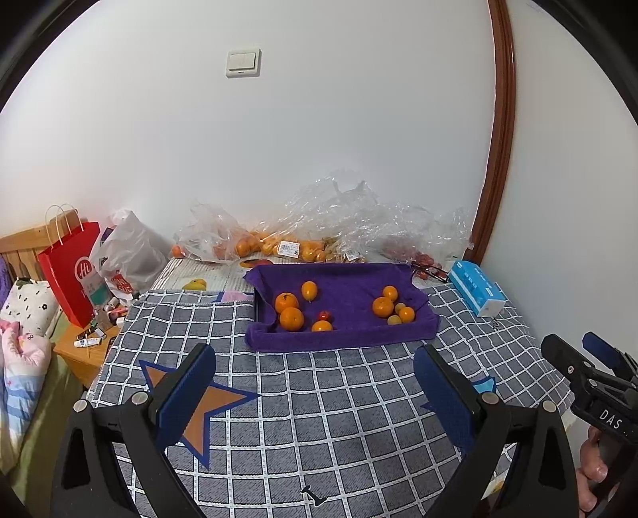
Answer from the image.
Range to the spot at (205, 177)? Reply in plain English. About 58.5 centimeters.
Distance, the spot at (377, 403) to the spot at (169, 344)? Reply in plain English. About 34.1 centimeters apart.
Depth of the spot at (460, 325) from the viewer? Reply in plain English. Approximately 44.8 centimeters.
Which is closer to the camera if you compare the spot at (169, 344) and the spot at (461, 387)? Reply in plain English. The nearer one is the spot at (461, 387).
